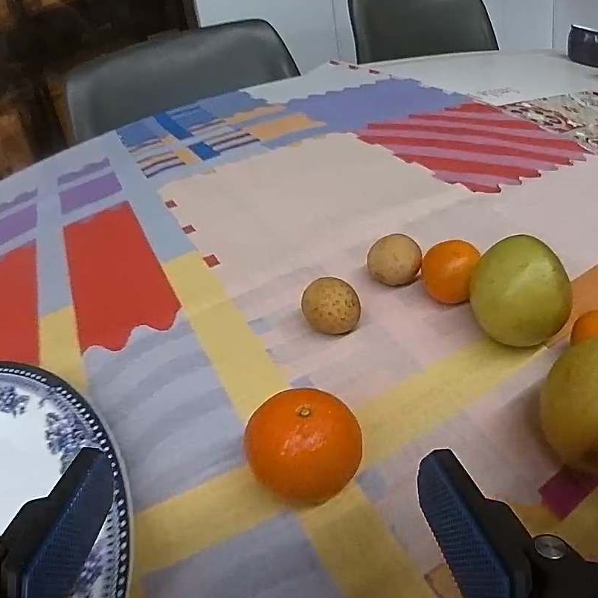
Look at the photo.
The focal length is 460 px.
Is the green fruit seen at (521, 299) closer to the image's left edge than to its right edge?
No

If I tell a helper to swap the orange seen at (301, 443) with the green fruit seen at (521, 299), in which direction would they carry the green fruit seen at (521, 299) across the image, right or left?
Left

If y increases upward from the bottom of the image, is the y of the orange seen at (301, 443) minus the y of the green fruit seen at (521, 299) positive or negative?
Negative

